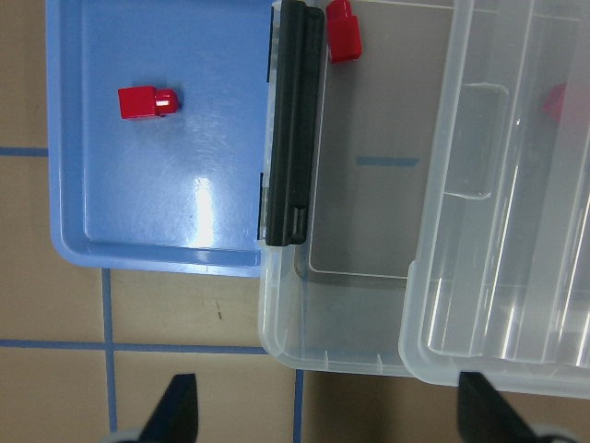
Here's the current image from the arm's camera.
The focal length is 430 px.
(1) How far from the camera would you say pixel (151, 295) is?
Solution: Approx. 52 cm
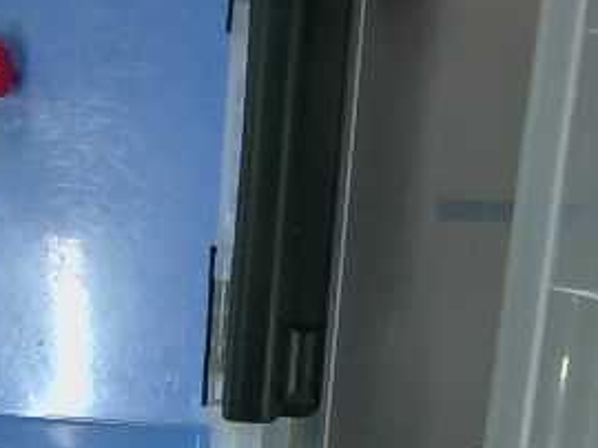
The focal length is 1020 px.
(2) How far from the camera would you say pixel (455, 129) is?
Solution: Approx. 50 cm
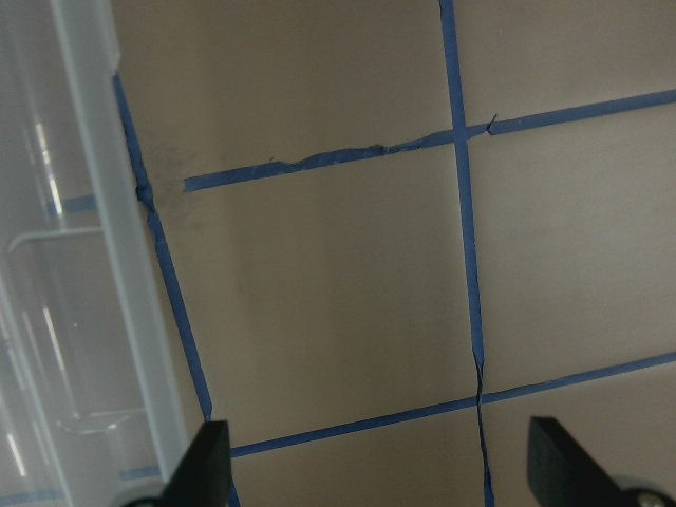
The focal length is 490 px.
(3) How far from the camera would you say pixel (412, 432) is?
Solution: Approx. 45 cm
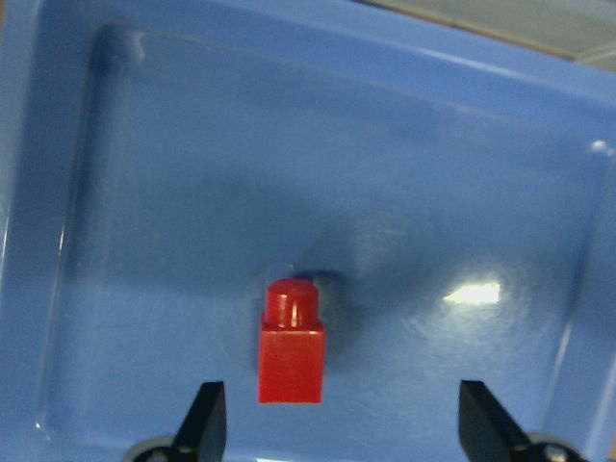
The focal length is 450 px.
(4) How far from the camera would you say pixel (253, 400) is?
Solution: Approx. 25 cm
